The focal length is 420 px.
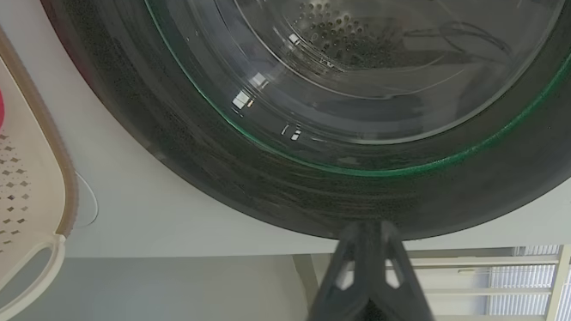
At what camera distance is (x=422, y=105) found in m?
0.376

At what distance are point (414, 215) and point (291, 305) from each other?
4.460 ft

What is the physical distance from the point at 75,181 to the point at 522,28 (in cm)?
46.6

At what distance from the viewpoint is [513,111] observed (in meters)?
0.332

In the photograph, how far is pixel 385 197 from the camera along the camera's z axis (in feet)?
1.287

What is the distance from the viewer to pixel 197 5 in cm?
39.7

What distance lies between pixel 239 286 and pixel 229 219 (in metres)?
0.787

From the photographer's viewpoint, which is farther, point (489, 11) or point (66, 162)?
point (66, 162)

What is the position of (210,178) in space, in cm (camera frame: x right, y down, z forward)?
(-6.9, 1.9, 42.6)

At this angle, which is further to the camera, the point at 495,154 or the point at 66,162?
the point at 66,162

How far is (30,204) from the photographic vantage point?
0.489 metres

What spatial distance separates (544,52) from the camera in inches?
12.14

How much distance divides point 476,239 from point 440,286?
4.804 ft

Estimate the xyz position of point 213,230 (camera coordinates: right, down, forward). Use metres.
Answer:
(-0.082, 0.085, 0.517)

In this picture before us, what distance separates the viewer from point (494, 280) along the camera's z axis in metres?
1.630

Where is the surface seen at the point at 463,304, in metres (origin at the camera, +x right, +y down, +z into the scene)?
(0.803, 0.655, 1.734)

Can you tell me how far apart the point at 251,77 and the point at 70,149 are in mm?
217

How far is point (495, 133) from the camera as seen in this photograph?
0.342 metres

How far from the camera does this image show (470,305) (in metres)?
1.723

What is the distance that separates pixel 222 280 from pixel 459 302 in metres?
1.169

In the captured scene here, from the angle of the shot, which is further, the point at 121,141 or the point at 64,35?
the point at 121,141
